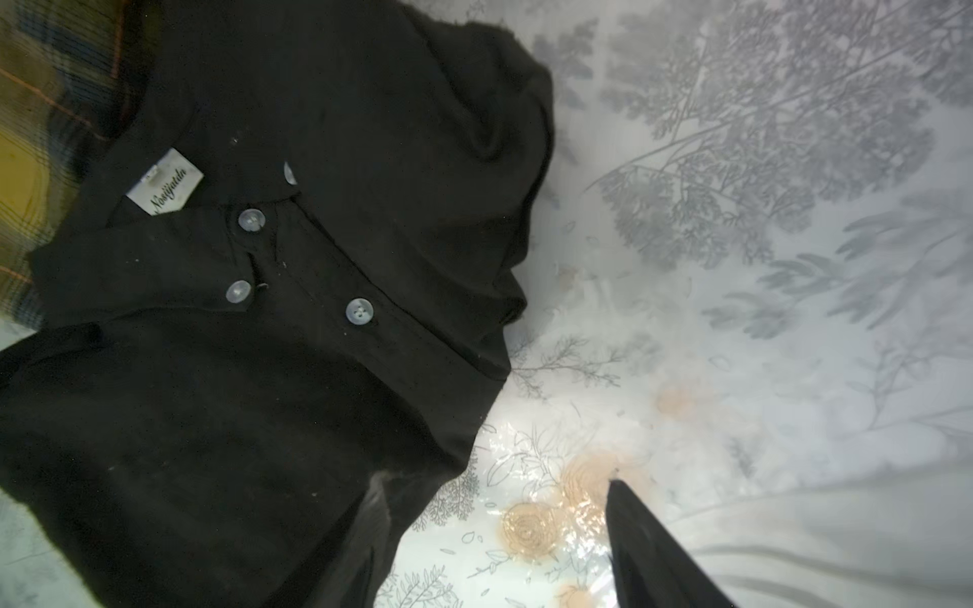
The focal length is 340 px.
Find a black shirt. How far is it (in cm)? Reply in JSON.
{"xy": [204, 423], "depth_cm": 15.5}
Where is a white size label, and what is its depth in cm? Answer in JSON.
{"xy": [167, 184], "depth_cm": 16.4}
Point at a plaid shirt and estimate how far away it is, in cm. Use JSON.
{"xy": [99, 60], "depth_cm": 16.1}
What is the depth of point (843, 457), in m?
0.132
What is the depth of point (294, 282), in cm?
16.2
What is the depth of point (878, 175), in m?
0.122
